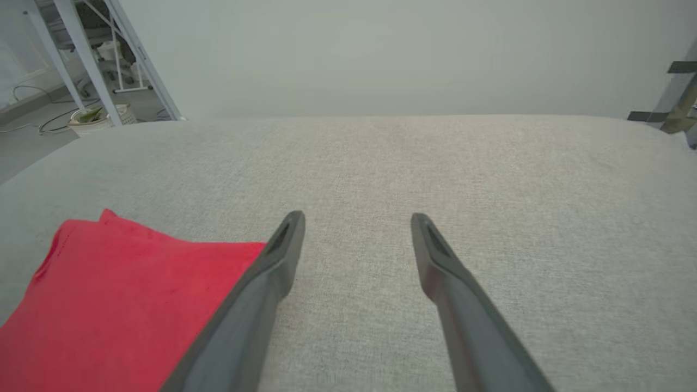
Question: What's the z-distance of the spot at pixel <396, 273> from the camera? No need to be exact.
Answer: Around 21 cm

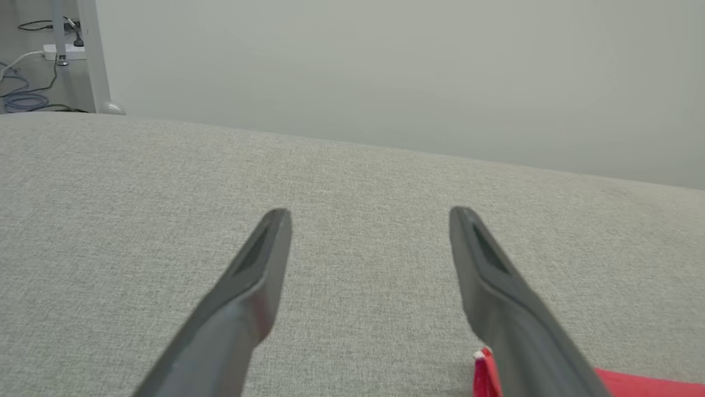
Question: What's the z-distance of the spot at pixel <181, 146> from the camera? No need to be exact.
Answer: Around 38 cm

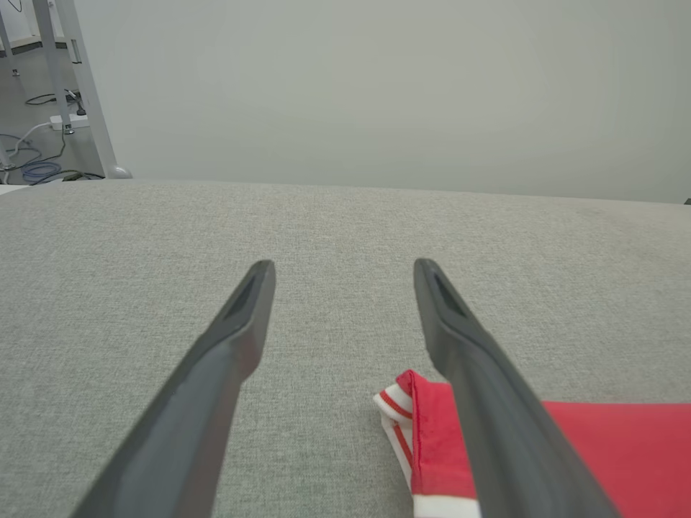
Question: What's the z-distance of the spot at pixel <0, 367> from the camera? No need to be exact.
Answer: Around 19 cm

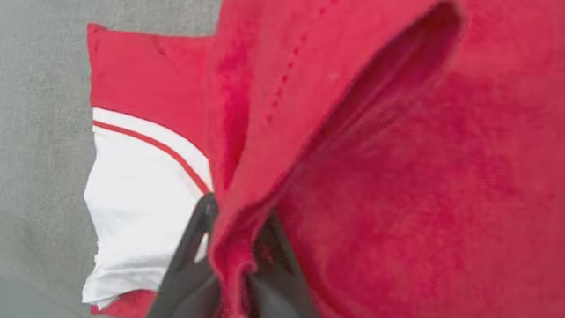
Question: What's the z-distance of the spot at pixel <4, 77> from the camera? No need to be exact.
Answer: Around 42 cm

